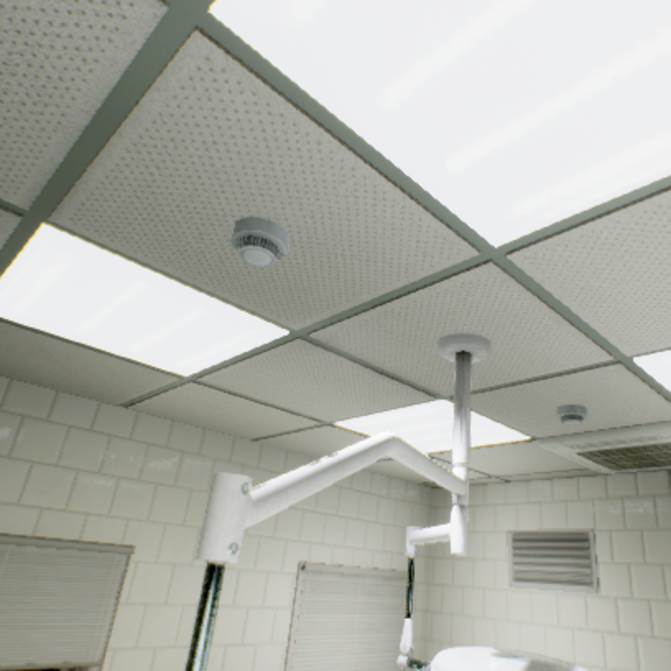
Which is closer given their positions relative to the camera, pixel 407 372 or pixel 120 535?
pixel 407 372

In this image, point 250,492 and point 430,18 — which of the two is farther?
point 430,18

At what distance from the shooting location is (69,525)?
3411 millimetres

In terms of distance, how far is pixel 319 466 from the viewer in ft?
3.56

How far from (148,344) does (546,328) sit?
1820 mm

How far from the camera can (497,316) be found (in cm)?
194

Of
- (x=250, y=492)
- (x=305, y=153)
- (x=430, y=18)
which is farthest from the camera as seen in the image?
(x=305, y=153)

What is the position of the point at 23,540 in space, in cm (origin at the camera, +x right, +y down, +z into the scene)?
(-172, 116, 319)

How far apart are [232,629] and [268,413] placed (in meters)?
1.66

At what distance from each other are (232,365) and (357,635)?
9.93ft

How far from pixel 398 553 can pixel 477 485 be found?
3.35 feet

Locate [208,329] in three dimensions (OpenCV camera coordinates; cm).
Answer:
(-54, -2, 239)

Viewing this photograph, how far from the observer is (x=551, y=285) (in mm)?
1695

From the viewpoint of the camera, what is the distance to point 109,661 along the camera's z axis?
11.0ft

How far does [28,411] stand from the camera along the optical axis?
3441mm

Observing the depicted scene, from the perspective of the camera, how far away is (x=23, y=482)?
10.9 feet

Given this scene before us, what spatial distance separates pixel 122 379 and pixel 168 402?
410mm

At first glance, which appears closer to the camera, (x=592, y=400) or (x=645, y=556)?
(x=592, y=400)

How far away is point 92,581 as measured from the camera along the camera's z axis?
11.0 ft

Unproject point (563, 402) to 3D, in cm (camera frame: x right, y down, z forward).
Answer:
(124, 36, 269)

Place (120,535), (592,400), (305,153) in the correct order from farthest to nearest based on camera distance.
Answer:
(120,535)
(592,400)
(305,153)

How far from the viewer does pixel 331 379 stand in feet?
9.12

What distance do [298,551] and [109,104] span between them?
3.82m
